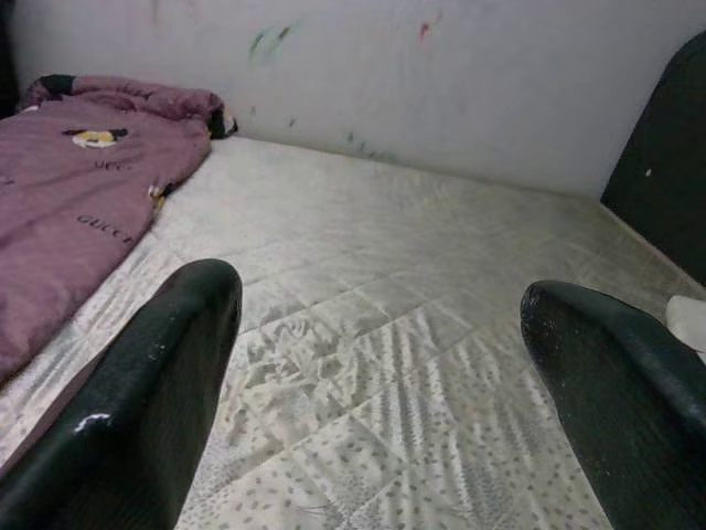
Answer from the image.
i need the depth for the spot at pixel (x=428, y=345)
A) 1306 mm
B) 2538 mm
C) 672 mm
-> C)
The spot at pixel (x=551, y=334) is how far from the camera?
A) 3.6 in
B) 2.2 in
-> A)
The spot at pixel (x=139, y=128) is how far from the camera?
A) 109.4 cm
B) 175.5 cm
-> A)
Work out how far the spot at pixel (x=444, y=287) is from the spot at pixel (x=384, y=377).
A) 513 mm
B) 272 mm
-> B)
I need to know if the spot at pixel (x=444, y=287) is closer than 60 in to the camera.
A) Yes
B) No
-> A)
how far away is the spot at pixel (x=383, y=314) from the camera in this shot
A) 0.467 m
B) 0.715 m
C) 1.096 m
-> B)
